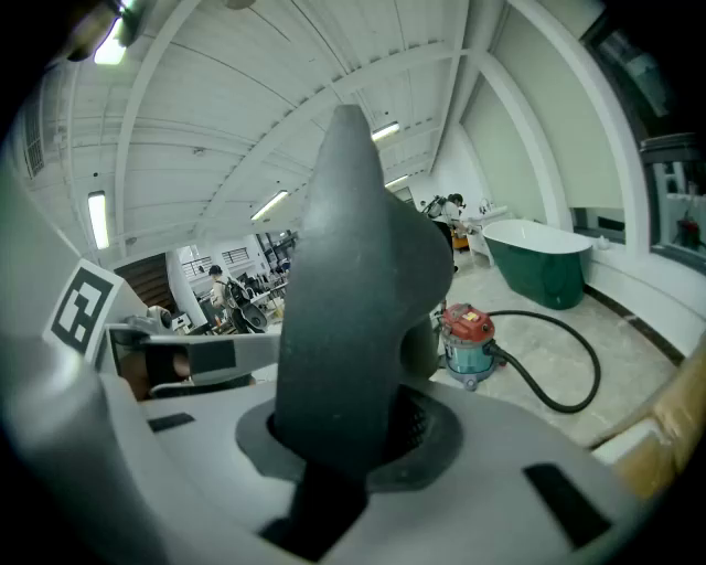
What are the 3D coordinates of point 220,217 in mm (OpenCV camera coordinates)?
(-3023, -1513, 2999)

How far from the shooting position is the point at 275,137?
5.363ft

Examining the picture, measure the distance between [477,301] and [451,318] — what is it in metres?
1.04

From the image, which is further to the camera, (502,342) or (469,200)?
(469,200)

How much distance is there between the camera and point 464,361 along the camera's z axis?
81.0 centimetres

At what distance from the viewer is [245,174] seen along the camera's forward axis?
2.01m

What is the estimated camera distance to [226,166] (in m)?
1.81

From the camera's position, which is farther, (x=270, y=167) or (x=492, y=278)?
(x=270, y=167)

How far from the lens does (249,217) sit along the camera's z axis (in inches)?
145.94

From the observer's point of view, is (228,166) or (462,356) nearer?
(462,356)

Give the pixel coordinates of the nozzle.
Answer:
(353, 276)

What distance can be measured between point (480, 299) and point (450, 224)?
1.24m

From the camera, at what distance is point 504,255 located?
128.8 cm

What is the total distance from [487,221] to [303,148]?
3.16 meters

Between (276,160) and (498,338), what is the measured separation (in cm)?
374.4

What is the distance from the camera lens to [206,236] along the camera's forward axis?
319.9 cm

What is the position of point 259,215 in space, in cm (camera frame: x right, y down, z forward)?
(-224.0, -164.3, 346.7)

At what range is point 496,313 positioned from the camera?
1217mm
